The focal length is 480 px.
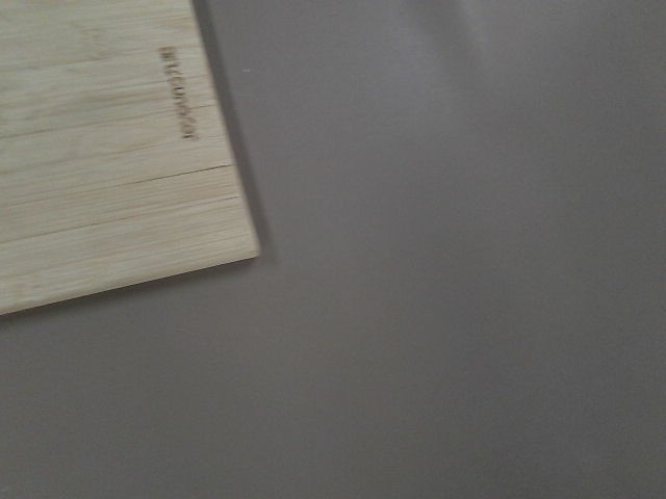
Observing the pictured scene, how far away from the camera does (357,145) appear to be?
36.4 cm

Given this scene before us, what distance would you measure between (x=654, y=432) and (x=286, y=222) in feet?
1.120

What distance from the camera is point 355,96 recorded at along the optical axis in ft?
1.204

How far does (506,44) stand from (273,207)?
0.810ft

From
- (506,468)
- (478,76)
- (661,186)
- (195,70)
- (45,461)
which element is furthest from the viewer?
(661,186)

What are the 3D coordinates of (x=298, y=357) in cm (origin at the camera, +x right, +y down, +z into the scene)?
(-2.4, 7.4, 33.6)

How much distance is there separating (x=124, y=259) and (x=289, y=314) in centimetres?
11.4

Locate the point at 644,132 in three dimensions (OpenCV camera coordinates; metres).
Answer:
(0.281, -0.108, 0.434)

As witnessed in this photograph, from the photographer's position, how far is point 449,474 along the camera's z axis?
0.351 meters

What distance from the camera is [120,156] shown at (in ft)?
1.042

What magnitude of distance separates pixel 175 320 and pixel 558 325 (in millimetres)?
294

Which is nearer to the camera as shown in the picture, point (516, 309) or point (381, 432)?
point (381, 432)

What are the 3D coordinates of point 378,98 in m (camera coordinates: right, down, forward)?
(0.035, -0.118, 0.372)

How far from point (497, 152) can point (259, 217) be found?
202 millimetres

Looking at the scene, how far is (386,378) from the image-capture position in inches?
13.77

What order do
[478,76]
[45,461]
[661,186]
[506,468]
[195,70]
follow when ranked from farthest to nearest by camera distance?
[661,186]
[478,76]
[506,468]
[195,70]
[45,461]

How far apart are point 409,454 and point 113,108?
12.42 inches

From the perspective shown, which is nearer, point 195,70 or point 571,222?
point 195,70

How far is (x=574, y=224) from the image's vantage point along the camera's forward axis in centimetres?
40.5

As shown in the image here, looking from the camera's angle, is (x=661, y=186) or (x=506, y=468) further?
(x=661, y=186)

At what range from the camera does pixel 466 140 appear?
388 mm

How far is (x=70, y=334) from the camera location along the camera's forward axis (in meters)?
0.305

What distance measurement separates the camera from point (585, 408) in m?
0.385
